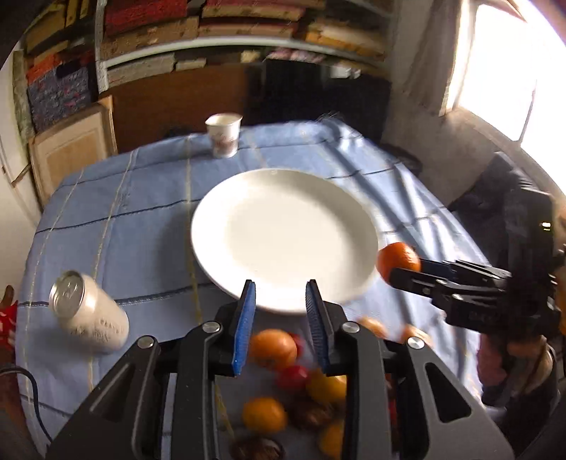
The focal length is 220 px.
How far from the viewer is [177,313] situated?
0.702 ft

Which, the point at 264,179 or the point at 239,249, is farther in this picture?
the point at 264,179

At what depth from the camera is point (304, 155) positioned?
0.48 m

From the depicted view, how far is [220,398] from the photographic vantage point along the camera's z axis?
0.16 meters

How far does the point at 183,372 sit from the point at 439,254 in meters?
0.40

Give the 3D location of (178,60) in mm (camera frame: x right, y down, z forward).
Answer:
(-569, -972, 835)

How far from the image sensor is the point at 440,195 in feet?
3.92

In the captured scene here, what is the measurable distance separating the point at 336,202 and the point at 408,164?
48.96 inches

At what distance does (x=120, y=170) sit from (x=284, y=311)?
480mm

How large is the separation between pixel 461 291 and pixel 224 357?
0.15 m

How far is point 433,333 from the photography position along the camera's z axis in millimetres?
217

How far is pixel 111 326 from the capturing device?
158 millimetres

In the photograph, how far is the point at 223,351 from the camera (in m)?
0.07

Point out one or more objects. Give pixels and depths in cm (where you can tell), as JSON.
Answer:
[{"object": "cup", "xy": [223, 134], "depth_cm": 40.3}, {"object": "can", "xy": [88, 315]}]

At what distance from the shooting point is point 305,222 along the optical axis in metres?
0.32

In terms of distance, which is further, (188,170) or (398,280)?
(188,170)

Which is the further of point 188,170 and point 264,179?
point 188,170

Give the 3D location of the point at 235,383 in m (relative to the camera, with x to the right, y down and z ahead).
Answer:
(-0.043, 0.146, 0.173)
